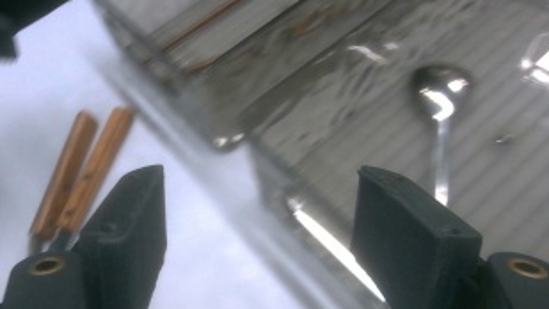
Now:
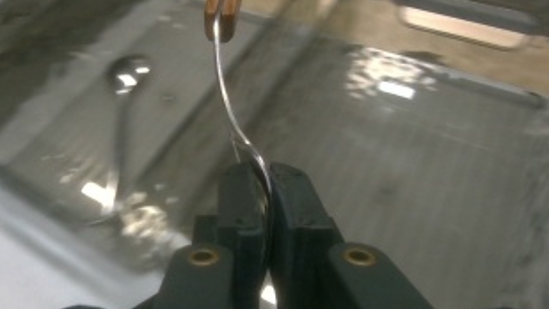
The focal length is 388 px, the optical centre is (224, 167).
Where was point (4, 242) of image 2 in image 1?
[273, 286]
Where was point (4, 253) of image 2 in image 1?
[273, 301]
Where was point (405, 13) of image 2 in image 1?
out of view
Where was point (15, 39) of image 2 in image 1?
[279, 13]
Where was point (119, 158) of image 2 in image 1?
hidden
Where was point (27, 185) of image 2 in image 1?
hidden
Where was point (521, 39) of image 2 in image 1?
out of view
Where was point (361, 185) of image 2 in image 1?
out of view
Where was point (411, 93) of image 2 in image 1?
out of view
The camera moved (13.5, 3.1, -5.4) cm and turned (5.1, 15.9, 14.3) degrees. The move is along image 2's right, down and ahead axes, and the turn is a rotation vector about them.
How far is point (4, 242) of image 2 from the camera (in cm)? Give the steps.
In image 1: (273, 286)
Lens distortion: small
Without the rotation = (273, 286) rotated by (-5.1, -15.9, -14.3) degrees = (199, 321)
Disparity in x = 199 - 4 = 195 px
Pixels from centre = 199 - 224 = -25 px
Depth = (focal length * move right - pixels from centre * move ahead) / disparity = (388 * 13.5 - (-25) * (-5.4)) / 195 = (5238 - 135) / 195 = 5103 / 195 = 26.2 cm
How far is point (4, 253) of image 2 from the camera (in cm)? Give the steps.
In image 1: (273, 301)
Lens distortion: small
Without the rotation = (273, 301) rotated by (-5.1, -15.9, -14.3) degrees = (203, 336)
Disparity in x = 203 - 4 = 199 px
Pixels from centre = 203 - 224 = -21 px
Depth = (focal length * move right - pixels from centre * move ahead) / disparity = (388 * 13.5 - (-21) * (-5.4)) / 199 = (5238 - 113.4) / 199 = 5124.6 / 199 = 25.8 cm
